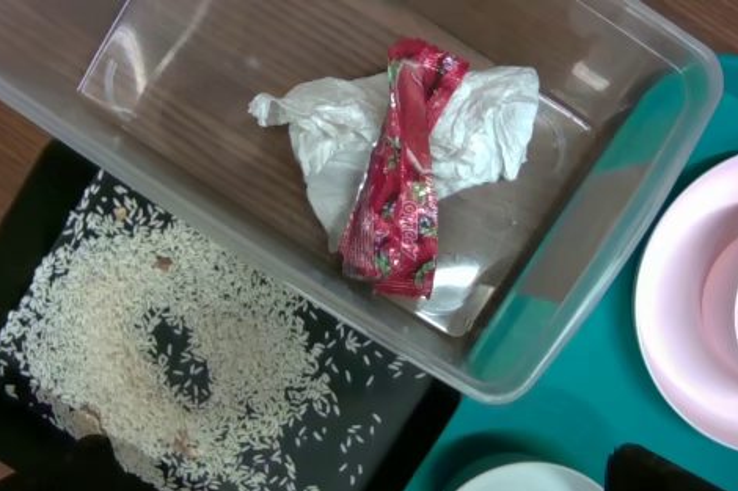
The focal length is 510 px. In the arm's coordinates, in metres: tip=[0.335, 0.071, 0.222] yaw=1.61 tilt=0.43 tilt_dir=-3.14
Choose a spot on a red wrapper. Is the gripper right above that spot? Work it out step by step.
Red wrapper: pixel (388, 243)
Where the gripper would land: (357, 328)
Error right in the picture ≈ 0.016 m
Error up in the picture ≈ 0.050 m
Picture right, in the arm's axes = (cos(yaw), sin(yaw)) = (cos(1.61), sin(1.61)) = (-0.039, 0.999)
Picture up, in the arm's axes = (-sin(yaw), cos(yaw)) = (-0.999, -0.039)
Move = error right × picture right + error up × picture up = 0.016 × (-0.039, 0.999) + 0.050 × (-0.999, -0.039) = (-0.051, 0.014) m
Target = tip + move = (0.335, 0.071) + (-0.051, 0.014) = (0.284, 0.085) m
Distance to move = √((-0.051)² + 0.014²) = 0.053 m
Lined up (within 0.02 m)? 0.053 ≥ 0.02, so no
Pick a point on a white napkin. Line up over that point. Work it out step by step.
White napkin: pixel (333, 110)
Where the gripper would land: (357, 328)
Error right in the picture ≈ -0.013 m
Error up in the picture ≈ 0.118 m
Picture right, in the arm's axes = (cos(yaw), sin(yaw)) = (cos(1.61), sin(1.61)) = (-0.039, 0.999)
Picture up, in the arm's axes = (-sin(yaw), cos(yaw)) = (-0.999, -0.039)
Move = error right × picture right + error up × picture up = -0.013 × (-0.039, 0.999) + 0.118 × (-0.999, -0.039) = (-0.117, -0.018) m
Target = tip + move = (0.335, 0.071) + (-0.117, -0.018) = (0.218, 0.053) m
Distance to move = √((-0.117)² + (-0.018)²) = 0.118 m
Lined up to begin with (within 0.02 m)? 0.118 ≥ 0.02, so no
